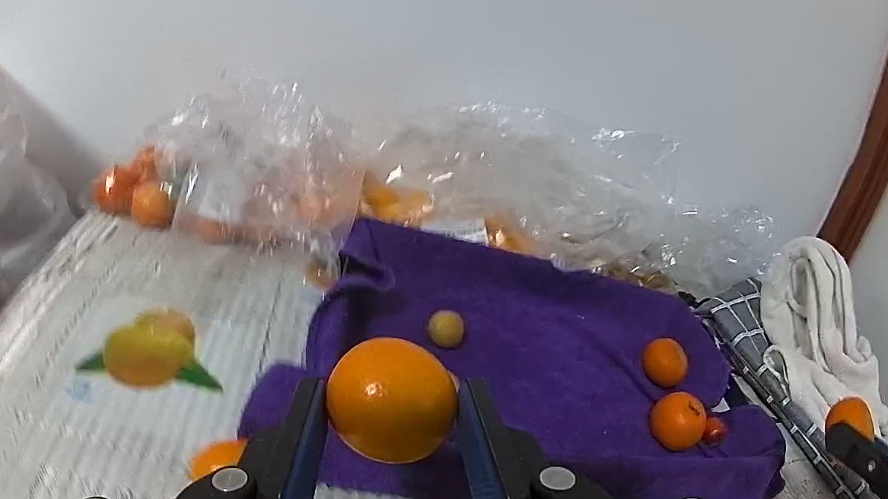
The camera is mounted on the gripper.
> Ignore everything else; how wide is the smooth orange fruit at (x=392, y=401)?
Something like 1.3 inches.
> The purple towel at (x=557, y=342) and the smooth orange fruit at (x=392, y=401): which is further from the camera?
The purple towel sits farther back.
